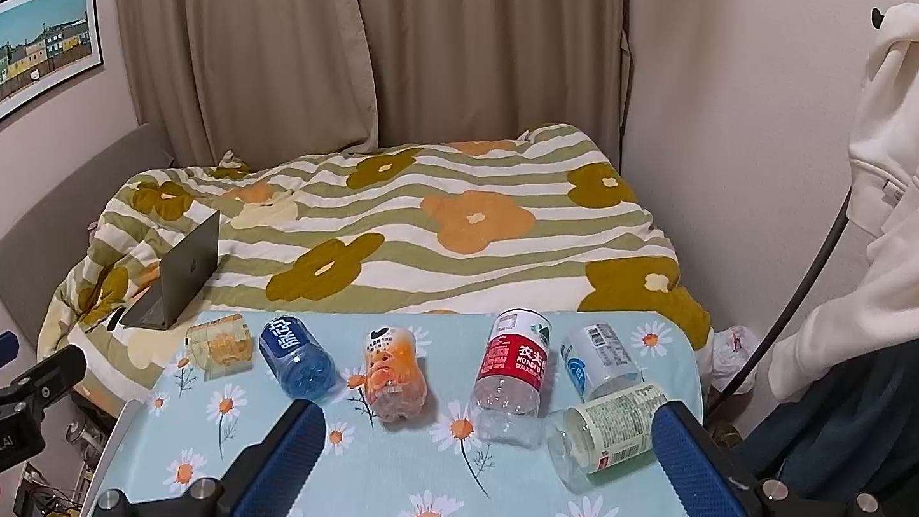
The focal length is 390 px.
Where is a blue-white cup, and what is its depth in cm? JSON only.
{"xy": [600, 360], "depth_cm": 35.3}
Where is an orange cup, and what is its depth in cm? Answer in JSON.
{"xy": [392, 373], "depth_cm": 34.7}
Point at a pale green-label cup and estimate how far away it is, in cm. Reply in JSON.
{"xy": [608, 432], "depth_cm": 29.2}
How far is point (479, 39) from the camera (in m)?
1.263
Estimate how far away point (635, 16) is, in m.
1.064
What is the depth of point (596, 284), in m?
0.643
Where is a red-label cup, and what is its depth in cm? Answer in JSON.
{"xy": [511, 379], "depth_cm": 34.1}
